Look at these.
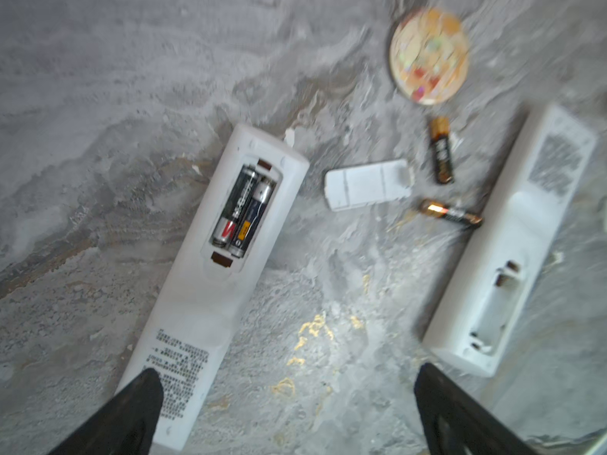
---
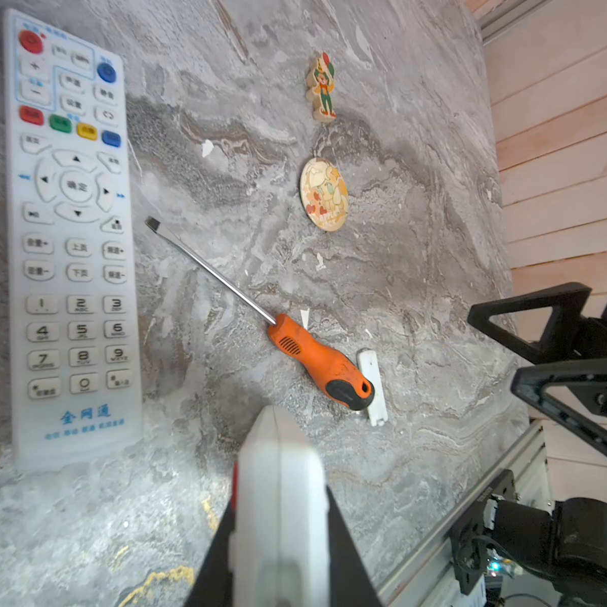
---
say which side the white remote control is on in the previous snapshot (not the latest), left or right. right
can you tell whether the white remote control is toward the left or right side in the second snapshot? left
